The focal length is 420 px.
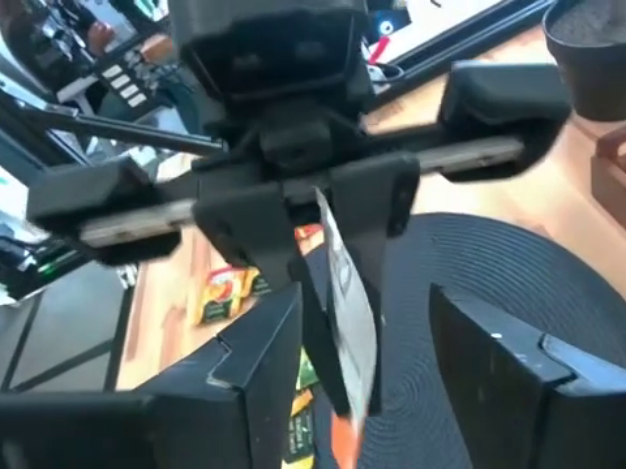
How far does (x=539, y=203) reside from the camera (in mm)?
386

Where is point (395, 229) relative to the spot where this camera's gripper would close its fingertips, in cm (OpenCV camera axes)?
(1.8, -2.0, 6.1)

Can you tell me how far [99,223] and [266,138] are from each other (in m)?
0.072

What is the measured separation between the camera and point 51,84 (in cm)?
161.3

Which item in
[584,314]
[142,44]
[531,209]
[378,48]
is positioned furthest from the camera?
[142,44]

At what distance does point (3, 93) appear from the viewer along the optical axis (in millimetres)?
516

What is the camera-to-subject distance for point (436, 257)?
403 mm

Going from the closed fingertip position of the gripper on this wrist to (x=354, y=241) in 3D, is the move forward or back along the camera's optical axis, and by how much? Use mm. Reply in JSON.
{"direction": "forward", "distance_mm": 32}

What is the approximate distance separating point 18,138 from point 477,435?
0.641 metres

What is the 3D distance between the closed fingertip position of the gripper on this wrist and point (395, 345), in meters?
0.276

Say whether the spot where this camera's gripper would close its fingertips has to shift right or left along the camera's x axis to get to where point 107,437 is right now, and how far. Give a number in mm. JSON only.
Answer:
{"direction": "left", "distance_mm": 32}

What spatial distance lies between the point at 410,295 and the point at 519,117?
270 mm

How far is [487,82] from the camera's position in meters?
0.139

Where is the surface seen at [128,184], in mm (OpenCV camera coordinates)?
(-62, -17, 147)

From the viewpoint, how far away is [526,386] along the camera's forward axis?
0.064 meters

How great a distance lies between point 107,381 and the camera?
518mm

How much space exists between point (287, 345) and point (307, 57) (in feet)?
0.299

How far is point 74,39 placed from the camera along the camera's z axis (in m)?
1.558

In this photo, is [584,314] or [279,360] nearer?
[279,360]

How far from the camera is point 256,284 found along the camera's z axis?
49.3 cm

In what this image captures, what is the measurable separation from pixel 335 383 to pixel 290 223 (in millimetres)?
52

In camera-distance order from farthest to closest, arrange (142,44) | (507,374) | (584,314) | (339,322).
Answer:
(142,44), (584,314), (339,322), (507,374)

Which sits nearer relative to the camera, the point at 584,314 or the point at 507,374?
the point at 507,374

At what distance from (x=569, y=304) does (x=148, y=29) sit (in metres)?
1.661

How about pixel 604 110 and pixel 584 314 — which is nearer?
pixel 584 314

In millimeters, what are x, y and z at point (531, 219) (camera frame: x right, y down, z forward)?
(201, -14, 381)

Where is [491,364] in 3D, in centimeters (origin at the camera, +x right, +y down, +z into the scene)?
(3.2, 2.3, 7.4)
